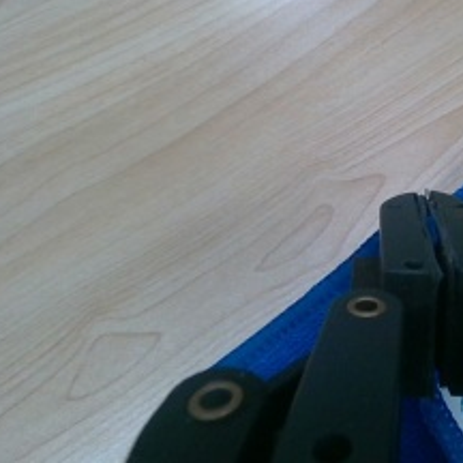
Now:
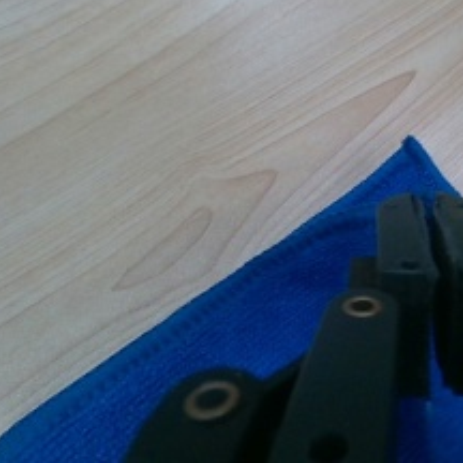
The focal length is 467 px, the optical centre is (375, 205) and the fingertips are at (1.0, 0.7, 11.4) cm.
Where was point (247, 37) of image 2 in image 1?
[353, 60]
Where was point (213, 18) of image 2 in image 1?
[323, 43]
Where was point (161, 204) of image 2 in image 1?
[291, 201]
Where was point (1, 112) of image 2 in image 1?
[157, 121]
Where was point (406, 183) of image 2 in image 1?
out of view
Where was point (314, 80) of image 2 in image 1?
[412, 98]
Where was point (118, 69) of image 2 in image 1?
[249, 86]
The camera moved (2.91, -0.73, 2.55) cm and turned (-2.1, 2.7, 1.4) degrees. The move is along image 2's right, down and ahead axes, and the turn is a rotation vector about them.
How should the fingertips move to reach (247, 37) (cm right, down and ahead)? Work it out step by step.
In image 1: (353, 60)
Lens distortion: small
Without the rotation = (353, 60) rotated by (2.1, -2.7, -1.4) degrees = (327, 41)
Disparity in x = 327 − 247 = 80 px
Pixels from centre = 327 − 375 = -48 px
Depth = (focal length × move right − pixels from centre × move ahead) ÷ disparity = (467 × 2.91 − (-48) × 2.55) ÷ 80 = (1358.97 − (-122.4)) ÷ 80 = 1481.37 ÷ 80 = 18.5 cm
Right of the camera = (x − centre x) × depth ÷ focal length = (247 − 375) × 18.5 ÷ 467 = -5.1 cm
Down from the camera = (y − centre y) × depth ÷ focal length = (37 − 205) × 18.5 ÷ 467 = -6.7 cm
Offset = (right, down, depth) − fingertips = (-5.1, -6.7, 18.5) − (1.0, 0.7, 11.4) = (-6.1, -7.4, 7.1) cm
Between the fingers? no
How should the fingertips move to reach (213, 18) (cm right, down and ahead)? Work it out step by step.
In image 1: (323, 43)
Lens distortion: small
Without the rotation = (323, 43) rotated by (2.1, -2.7, -1.4) degrees = (295, 24)
Disparity in x = 295 − 213 = 82 px
Pixels from centre = 295 − 375 = -80 px
Depth = (focal length × move right − pixels from centre × move ahead) ÷ disparity = (467 × 2.91 − (-80) × 2.55) ÷ 82 = (1358.97 − (-204)) ÷ 82 = 1562.97 ÷ 82 = 19.1 cm
Right of the camera = (x − centre x) × depth ÷ focal length = (213 − 375) × 19.1 ÷ 467 = -6.6 cm
Down from the camera = (y − centre y) × depth ÷ focal length = (18 − 205) × 19.1 ÷ 467 = -7.6 cm
Offset = (right, down, depth) − fingertips = (-6.6, -7.6, 19.1) − (1.0, 0.7, 11.4) = (-7.6, -8.3, 7.7) cm
Between the fingers? no
